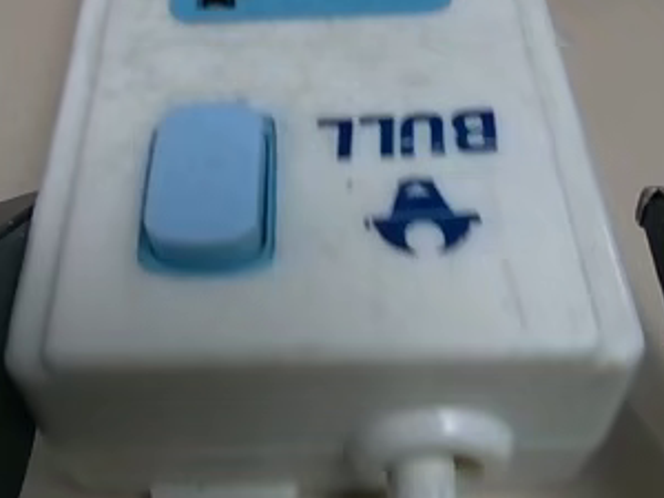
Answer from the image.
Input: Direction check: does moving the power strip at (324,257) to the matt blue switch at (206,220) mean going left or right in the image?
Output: left
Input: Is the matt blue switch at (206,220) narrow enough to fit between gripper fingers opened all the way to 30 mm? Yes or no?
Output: yes
